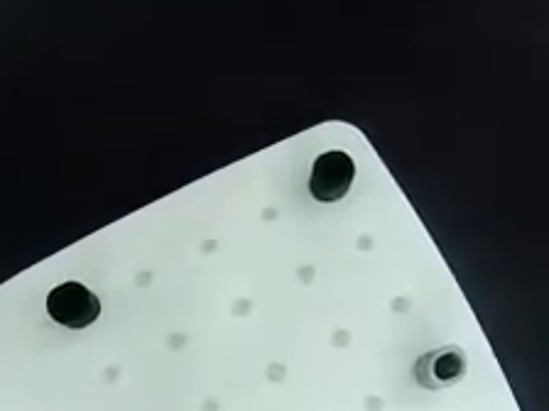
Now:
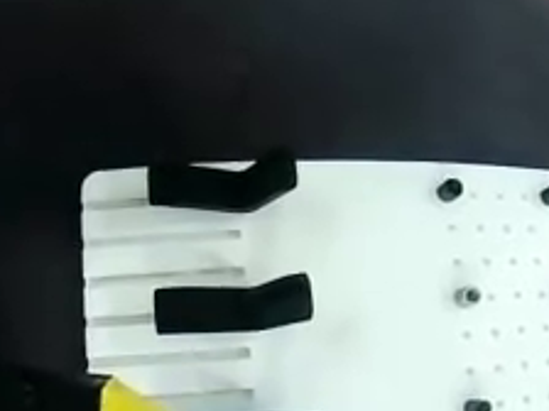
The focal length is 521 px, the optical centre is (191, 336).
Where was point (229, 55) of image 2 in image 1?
out of view
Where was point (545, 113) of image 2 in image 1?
[289, 23]
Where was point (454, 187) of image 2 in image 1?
[66, 300]
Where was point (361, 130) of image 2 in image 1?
out of view
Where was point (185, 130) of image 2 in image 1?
out of view
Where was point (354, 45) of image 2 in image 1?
out of view
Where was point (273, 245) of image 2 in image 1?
out of view
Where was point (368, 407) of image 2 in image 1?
out of view
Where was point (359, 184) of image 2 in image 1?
out of view
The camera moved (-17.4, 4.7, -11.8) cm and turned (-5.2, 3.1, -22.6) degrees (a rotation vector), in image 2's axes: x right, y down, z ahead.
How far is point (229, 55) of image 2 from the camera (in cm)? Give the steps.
Same point in image 1: out of view, so can't triangulate
Estimated depth: about 27.2 cm
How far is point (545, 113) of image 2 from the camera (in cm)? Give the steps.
Same point in image 1: (289, 23)
Lens distortion: too large to triangulate
Estimated depth: about 27.4 cm
